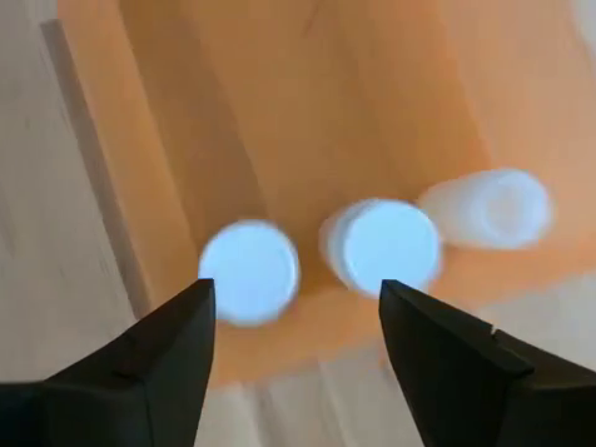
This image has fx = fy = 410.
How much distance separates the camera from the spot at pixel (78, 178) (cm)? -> 21.0 centimetres.
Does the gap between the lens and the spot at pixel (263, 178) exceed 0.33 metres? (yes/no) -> No.
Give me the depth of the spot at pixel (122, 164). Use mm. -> 211 millimetres.
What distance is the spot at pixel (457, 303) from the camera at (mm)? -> 217 millimetres.
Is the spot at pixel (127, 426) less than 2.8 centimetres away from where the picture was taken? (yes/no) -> No.
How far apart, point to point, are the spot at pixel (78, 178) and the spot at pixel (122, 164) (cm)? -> 2.6 centimetres.
